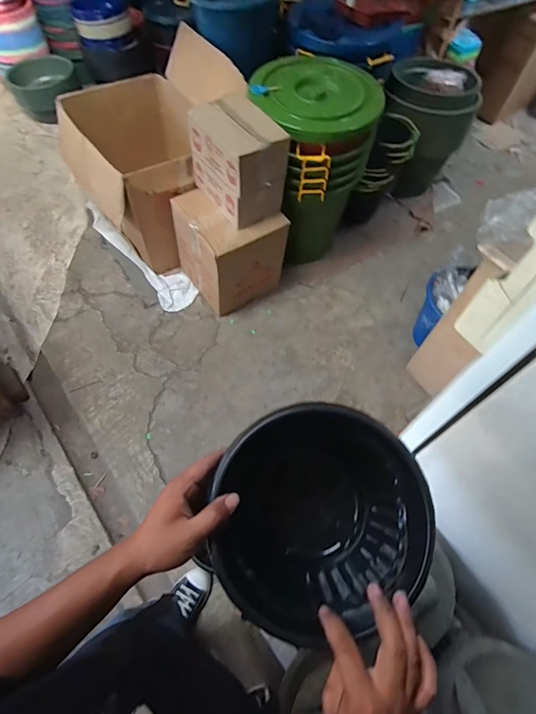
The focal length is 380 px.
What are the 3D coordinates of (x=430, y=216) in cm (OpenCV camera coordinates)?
(86.5, -74.6, 201.3)

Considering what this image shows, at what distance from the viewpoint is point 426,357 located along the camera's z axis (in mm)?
1435

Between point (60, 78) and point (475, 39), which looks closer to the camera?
point (475, 39)

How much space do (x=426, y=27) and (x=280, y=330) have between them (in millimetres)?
1608

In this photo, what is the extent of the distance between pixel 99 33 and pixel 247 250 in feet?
5.523

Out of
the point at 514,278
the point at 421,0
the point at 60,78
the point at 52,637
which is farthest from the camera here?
the point at 60,78

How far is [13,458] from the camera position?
133.5cm

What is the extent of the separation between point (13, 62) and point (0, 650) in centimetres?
278.2

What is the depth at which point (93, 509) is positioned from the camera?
1.319m

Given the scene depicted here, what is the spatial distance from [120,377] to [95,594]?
48.69 inches

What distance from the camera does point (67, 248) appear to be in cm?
181.8

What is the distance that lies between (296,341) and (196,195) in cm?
71.8

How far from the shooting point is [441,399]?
61.5cm

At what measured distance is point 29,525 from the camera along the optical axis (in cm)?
122.7

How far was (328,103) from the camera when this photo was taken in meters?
1.331

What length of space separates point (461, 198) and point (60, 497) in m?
2.333

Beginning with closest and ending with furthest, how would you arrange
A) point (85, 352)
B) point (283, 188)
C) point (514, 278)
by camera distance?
1. point (514, 278)
2. point (283, 188)
3. point (85, 352)

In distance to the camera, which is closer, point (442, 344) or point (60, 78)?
point (442, 344)

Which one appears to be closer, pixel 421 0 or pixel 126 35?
pixel 421 0

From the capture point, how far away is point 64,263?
5.801 feet

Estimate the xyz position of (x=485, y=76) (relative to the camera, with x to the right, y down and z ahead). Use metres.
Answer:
(1.247, -1.606, 2.172)

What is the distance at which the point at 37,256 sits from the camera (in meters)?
1.739

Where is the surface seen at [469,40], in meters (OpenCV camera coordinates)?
(0.973, -1.530, 1.835)
